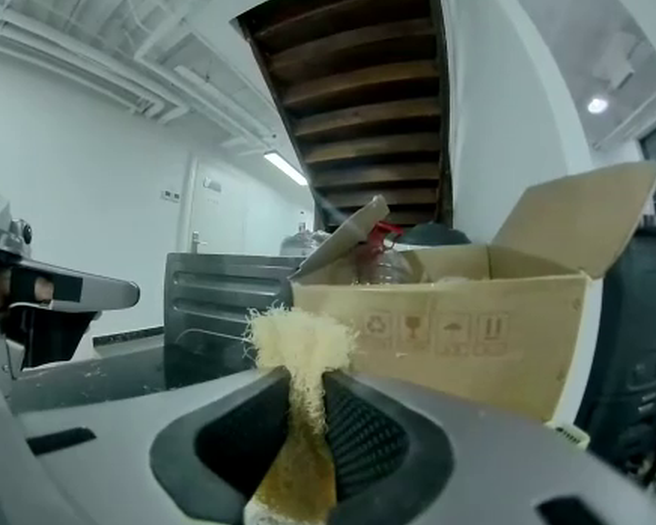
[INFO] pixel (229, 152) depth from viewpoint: 267.1 cm
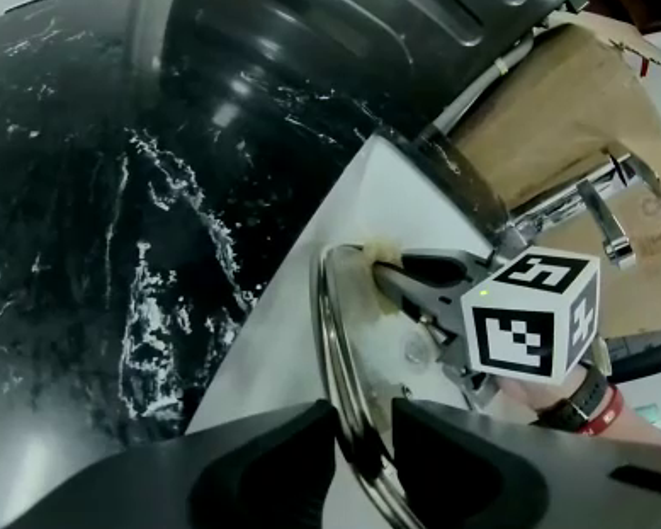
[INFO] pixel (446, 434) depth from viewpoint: 6.3 cm
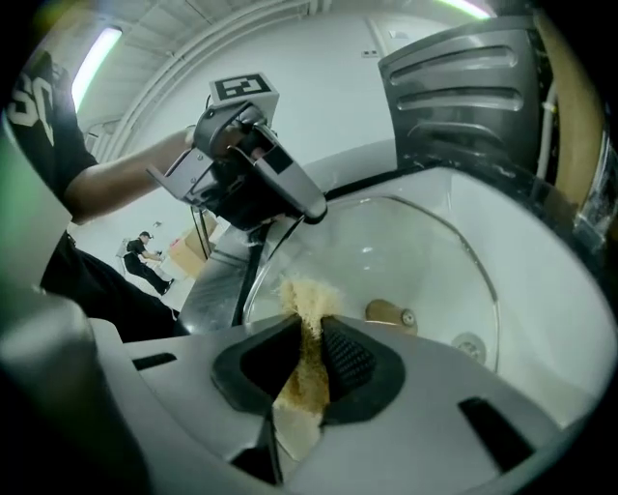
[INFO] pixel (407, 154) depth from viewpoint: 22.3 cm
